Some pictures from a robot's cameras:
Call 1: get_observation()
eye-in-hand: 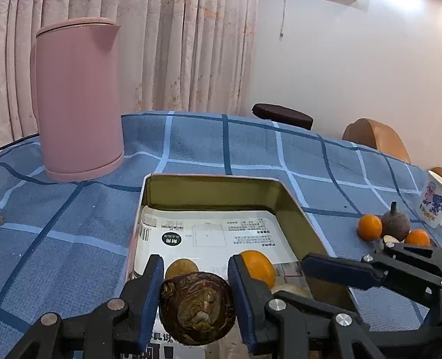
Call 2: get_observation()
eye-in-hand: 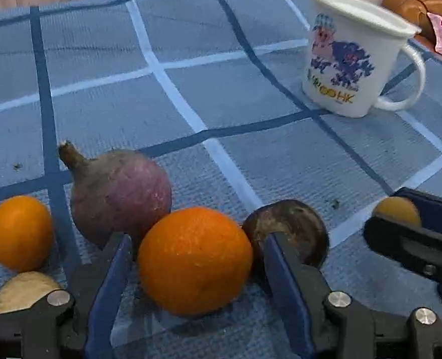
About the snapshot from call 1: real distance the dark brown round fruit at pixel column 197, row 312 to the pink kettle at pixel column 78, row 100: 28 cm.
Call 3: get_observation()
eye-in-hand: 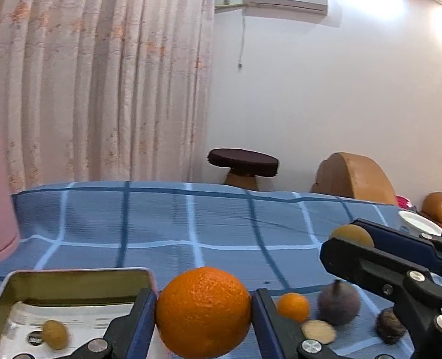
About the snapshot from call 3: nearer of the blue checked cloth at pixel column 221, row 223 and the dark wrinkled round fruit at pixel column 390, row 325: The dark wrinkled round fruit.
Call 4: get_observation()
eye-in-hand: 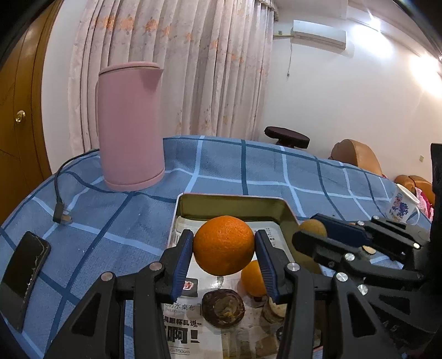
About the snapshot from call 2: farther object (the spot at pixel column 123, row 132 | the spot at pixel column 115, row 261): The spot at pixel column 123, row 132.
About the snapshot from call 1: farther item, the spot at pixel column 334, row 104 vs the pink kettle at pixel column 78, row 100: The spot at pixel column 334, row 104.
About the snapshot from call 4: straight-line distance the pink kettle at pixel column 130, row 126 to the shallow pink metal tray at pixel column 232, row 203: 20 cm.
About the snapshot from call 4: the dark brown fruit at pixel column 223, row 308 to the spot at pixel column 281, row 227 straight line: 15 cm.
